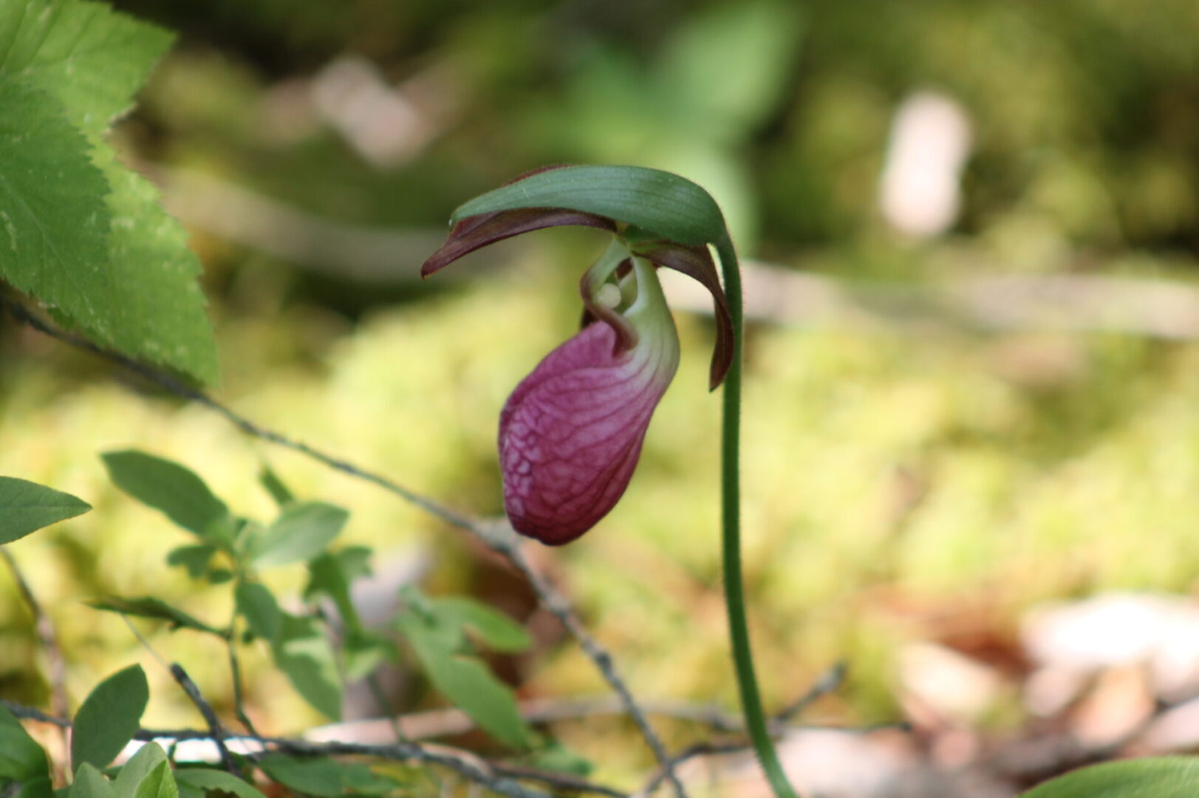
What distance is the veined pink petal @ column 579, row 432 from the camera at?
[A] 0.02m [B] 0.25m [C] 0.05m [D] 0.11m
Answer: [B]
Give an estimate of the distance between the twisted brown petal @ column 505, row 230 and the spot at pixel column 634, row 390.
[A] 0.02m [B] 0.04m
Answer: [B]
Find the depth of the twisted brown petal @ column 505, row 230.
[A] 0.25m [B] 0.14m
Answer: [A]
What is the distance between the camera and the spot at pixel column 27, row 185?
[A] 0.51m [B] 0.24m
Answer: [B]
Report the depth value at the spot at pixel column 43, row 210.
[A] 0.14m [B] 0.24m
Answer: [B]
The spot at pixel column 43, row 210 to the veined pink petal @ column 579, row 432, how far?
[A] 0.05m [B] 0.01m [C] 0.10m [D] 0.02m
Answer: [C]
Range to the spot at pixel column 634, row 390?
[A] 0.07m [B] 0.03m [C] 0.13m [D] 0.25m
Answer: [D]
